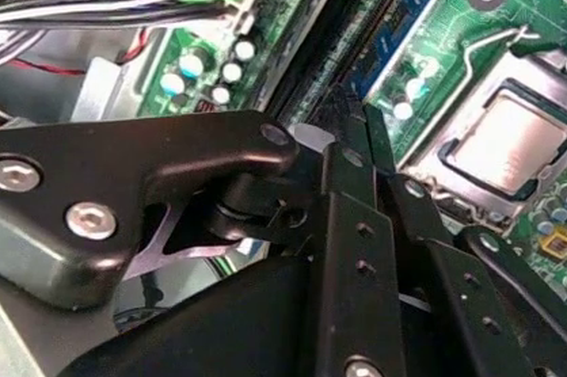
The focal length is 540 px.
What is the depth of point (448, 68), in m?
0.18
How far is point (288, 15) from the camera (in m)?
0.17
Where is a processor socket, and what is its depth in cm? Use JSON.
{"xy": [497, 151], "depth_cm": 18.7}
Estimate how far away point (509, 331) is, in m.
0.09
